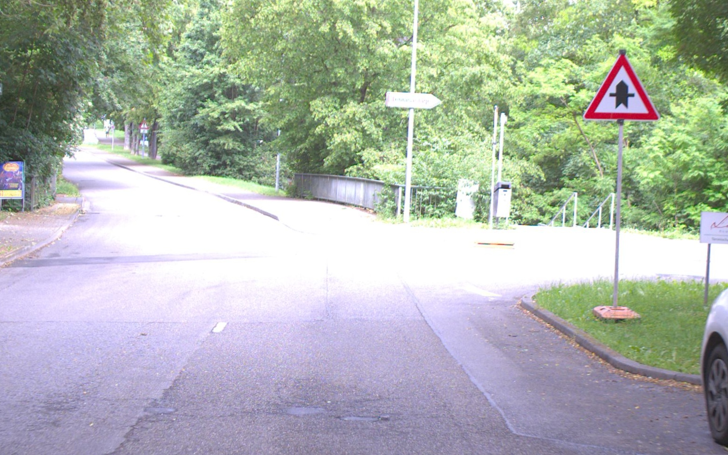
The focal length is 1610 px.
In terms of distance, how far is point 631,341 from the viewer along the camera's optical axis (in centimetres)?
1509

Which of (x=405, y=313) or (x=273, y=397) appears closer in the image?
(x=273, y=397)

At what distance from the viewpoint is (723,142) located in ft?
150

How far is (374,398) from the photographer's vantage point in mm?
11297

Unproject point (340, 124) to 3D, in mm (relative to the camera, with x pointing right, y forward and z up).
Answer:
(-825, 56863, 3632)

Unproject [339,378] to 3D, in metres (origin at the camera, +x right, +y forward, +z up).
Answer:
(-0.19, 12.37, -1.15)

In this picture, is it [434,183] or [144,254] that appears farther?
[434,183]

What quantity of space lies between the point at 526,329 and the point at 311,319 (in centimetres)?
239

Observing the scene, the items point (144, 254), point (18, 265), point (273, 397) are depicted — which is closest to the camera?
point (273, 397)

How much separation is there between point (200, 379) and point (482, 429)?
303cm

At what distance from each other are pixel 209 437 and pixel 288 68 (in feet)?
166

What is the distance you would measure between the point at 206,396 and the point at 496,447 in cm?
267

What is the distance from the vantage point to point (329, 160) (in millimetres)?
62694

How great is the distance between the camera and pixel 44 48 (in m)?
43.3

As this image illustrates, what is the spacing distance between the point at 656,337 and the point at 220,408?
6.45 meters

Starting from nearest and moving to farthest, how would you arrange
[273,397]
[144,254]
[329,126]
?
1. [273,397]
2. [144,254]
3. [329,126]

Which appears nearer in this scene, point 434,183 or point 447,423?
point 447,423

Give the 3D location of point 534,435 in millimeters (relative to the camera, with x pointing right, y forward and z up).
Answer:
(1045, 9892, -1272)

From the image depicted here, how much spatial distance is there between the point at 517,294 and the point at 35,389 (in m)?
11.9

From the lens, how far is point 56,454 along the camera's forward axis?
8.71 metres

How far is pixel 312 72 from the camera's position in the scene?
62063 mm

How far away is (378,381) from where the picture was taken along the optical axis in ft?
40.6

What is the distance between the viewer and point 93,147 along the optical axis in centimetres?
4781
